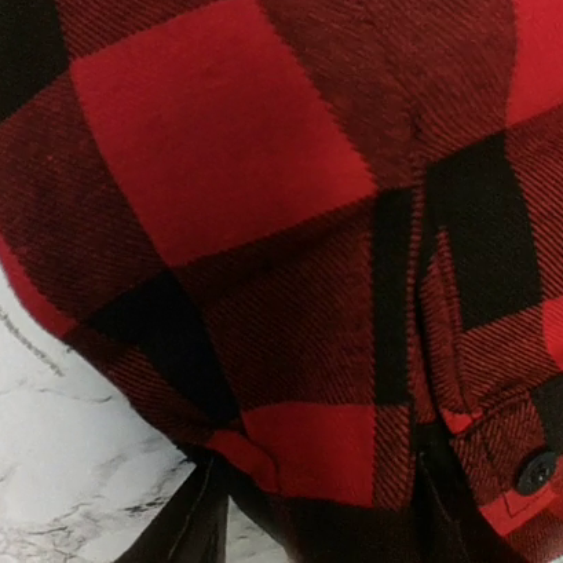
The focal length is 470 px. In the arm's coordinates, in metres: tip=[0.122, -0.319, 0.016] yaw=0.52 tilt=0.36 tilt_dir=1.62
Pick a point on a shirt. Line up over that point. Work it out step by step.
Shirt: at (278, 150)
Where the gripper would land: (318, 483)
Gap right in the image ≈ -0.008 m
Gap up in the image ≈ 0.068 m
Image right, in the arm's axes = (cos(yaw), sin(yaw)) = (cos(0.52), sin(0.52)) = (0.868, 0.497)
Image up, in the arm's axes = (-sin(yaw), cos(yaw)) = (-0.497, 0.868)
Move = gap right × image right + gap up × image up = -0.008 × (0.868, 0.497) + 0.068 × (-0.497, 0.868) = (-0.041, 0.055) m
Target = tip + move = (0.122, -0.319) + (-0.041, 0.055) = (0.081, -0.264) m
Distance to move = √((-0.041)² + 0.055²) = 0.069 m
Lined up to begin with (within 0.02 m)? 0.069 ≥ 0.02, so no
